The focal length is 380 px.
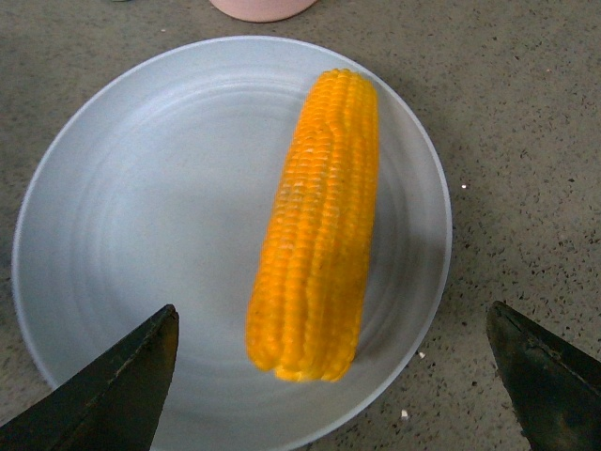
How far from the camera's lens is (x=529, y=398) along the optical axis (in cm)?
8.5

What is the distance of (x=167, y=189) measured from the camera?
220mm

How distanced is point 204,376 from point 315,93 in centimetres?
15.3

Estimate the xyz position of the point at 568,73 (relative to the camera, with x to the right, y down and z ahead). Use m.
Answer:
(0.168, -0.098, 0.232)

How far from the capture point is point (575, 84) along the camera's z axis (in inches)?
9.03

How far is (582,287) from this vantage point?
19.0cm

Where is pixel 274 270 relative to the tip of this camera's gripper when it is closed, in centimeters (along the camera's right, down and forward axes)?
(-1.9, -0.6, 5.6)

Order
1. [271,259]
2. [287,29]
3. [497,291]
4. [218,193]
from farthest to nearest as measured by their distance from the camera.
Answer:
1. [287,29]
2. [218,193]
3. [497,291]
4. [271,259]

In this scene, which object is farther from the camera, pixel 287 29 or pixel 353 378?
pixel 287 29

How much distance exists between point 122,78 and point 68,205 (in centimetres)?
8.1

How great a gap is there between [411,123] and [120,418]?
0.180m

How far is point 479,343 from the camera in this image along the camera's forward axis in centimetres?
18.5

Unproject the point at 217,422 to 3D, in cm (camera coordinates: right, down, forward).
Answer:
(-3.9, 8.9, 17.3)

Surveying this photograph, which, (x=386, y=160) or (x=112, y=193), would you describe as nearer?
(x=386, y=160)

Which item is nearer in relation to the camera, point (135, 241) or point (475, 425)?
point (475, 425)

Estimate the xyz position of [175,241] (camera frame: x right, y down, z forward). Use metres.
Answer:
(-0.070, 0.006, 0.209)

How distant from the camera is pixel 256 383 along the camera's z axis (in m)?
0.181

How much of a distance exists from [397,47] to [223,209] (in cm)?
15.8

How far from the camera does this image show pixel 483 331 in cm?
18.6

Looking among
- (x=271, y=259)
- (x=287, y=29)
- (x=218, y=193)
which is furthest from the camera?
(x=287, y=29)

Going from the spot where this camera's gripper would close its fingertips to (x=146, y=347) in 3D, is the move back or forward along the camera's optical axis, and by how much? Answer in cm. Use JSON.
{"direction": "back", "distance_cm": 1.9}

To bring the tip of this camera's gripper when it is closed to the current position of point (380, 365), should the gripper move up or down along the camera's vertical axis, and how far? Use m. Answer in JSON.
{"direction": "down", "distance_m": 0.037}

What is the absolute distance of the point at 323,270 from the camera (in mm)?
153

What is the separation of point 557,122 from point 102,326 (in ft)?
0.928

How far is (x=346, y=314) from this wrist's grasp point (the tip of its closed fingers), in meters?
0.056

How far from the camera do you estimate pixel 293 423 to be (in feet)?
0.536

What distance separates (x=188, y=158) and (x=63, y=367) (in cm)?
12.8
